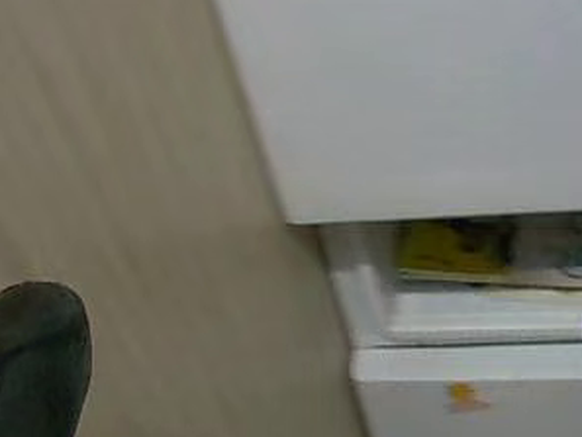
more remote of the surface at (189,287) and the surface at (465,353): surface at (465,353)
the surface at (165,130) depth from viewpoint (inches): 12.0
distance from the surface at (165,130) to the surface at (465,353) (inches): 9.9
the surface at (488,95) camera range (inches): 12.7
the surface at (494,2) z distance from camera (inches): 11.7
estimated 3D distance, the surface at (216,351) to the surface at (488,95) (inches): 6.1
